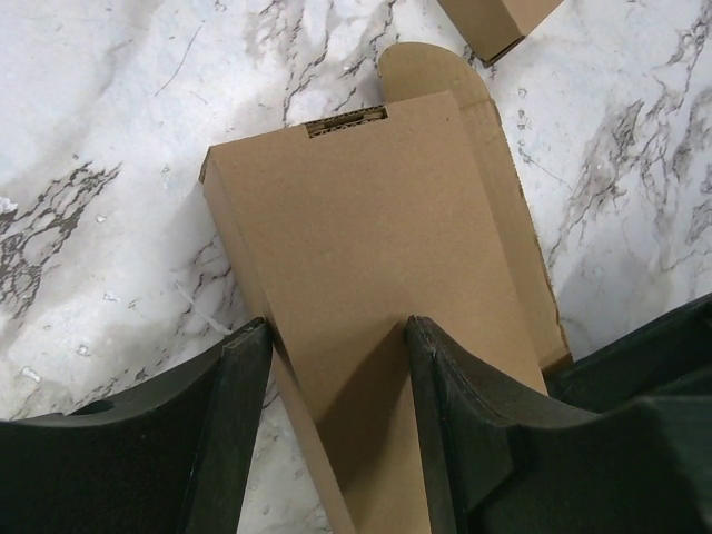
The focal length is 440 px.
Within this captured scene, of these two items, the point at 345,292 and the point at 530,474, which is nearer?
the point at 530,474

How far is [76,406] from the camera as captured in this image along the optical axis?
6.11 inches

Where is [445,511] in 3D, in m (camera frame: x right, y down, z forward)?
(0.017, 0.049, 0.088)

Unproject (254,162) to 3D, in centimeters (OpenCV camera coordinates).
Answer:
(-3.2, -3.3, 13.2)

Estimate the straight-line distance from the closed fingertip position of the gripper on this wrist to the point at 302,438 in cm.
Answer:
5.4

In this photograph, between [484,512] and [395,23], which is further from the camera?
[395,23]

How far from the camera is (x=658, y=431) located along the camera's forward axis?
0.105 feet

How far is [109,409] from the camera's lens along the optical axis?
2.82 inches

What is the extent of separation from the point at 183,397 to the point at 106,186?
0.116m

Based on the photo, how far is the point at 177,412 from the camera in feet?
0.243

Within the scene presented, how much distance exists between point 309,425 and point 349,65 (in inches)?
6.20

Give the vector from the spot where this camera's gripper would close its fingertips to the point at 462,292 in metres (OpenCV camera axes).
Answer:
(0.044, -0.012, 0.008)

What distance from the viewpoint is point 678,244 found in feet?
0.951

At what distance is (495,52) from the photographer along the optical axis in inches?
8.60

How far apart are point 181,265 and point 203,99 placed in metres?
0.068

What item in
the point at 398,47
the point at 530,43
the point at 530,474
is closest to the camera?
the point at 530,474

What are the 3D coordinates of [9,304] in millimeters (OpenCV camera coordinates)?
(-121, 11, 149)

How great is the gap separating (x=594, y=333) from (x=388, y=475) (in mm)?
173

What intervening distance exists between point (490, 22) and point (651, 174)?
0.157 meters

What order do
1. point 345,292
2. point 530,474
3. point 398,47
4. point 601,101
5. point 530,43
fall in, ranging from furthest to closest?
point 601,101, point 530,43, point 398,47, point 345,292, point 530,474

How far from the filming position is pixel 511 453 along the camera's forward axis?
51mm

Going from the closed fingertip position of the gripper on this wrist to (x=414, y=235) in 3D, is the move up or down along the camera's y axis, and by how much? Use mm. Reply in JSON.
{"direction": "up", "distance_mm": 31}

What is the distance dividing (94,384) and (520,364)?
15.9cm

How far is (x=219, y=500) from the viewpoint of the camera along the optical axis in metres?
0.091

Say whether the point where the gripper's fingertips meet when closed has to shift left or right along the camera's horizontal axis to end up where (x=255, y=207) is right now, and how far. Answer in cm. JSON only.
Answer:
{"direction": "left", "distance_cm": 2.4}

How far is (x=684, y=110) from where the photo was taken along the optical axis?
0.972ft

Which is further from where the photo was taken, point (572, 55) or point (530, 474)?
point (572, 55)
